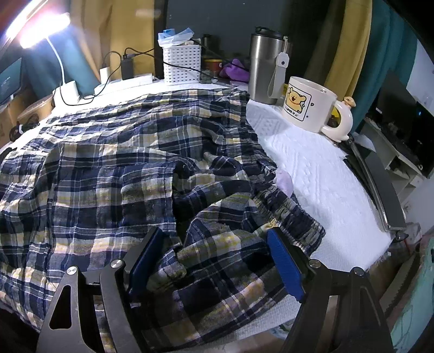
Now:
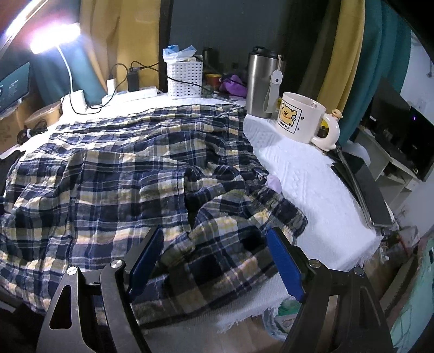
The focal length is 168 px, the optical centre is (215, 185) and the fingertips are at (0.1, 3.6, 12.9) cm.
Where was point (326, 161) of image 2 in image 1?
[338, 153]
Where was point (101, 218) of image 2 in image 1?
[78, 224]
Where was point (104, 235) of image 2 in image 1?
[82, 243]
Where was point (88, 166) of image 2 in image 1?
[65, 162]
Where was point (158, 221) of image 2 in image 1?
[142, 230]
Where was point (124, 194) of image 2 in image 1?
[103, 195]
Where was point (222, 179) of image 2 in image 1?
[221, 174]
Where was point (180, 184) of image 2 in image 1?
[168, 184]
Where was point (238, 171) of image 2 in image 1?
[240, 165]
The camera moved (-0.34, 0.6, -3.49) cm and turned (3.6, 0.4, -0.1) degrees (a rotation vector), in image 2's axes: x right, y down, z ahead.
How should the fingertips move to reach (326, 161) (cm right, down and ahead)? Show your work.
In image 1: (338, 153)
Lens distortion: too large to triangulate
Estimated depth ≈ 26.0 cm
Right of the camera ≈ 20.7 cm
Down from the camera ≈ -4.5 cm
Offset = (right, down, depth) − fingertips = (20.7, -4.5, 26.0) − (0.1, 3.6, 12.9) = (20.6, -8.1, 13.1) cm
Between the fingers? no
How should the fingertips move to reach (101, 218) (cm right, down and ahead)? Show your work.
In image 1: (78, 224)
Lens distortion: too large to triangulate
Estimated depth ≈ 13.8 cm
Right of the camera ≈ -11.6 cm
Down from the camera ≈ 3.3 cm
Offset = (right, down, depth) − fingertips = (-11.6, 3.3, 13.8) − (0.1, 3.6, 12.9) = (-11.7, -0.3, 0.9) cm
Between the fingers? no
